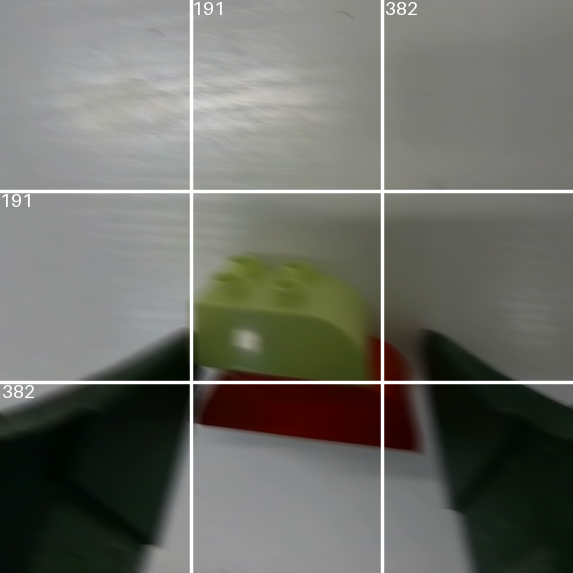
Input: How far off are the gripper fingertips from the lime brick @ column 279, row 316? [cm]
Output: ~3.6cm
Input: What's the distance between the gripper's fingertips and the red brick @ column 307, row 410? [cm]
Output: ~2.8cm
